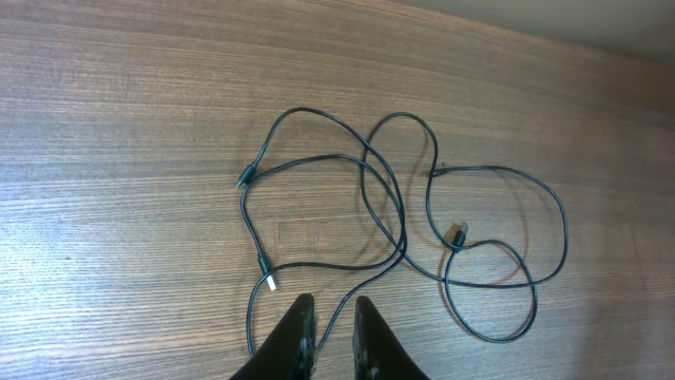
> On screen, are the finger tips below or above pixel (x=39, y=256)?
The finger tips appear below pixel (x=39, y=256) in the image.
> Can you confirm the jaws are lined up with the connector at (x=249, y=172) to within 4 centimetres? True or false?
false
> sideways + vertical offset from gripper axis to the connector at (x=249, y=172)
The sideways and vertical offset from the gripper's axis to the connector at (x=249, y=172) is 7.8 centimetres left and 4.6 centimetres down.
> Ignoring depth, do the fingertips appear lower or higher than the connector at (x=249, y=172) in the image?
In the image, the fingertips appear lower than the connector at (x=249, y=172).
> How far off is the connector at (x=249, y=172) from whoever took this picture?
The camera is separated from the connector at (x=249, y=172) by 30.2 centimetres.
